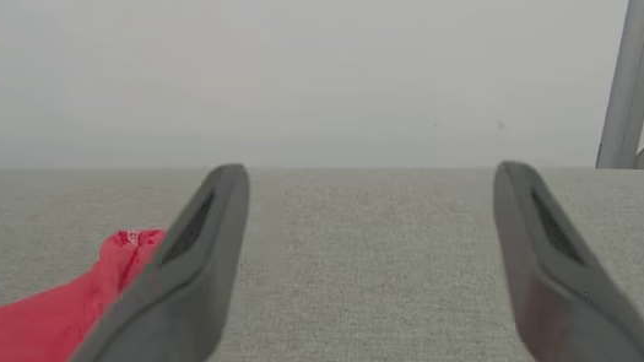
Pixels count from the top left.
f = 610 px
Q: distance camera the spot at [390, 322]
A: About 332mm.
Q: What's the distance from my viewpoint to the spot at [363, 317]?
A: About 336mm.
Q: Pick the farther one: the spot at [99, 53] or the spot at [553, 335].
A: The spot at [99, 53].
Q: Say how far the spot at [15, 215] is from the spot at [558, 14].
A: About 473mm.
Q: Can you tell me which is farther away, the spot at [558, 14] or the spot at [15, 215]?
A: The spot at [558, 14].
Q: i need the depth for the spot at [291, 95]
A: About 591mm.
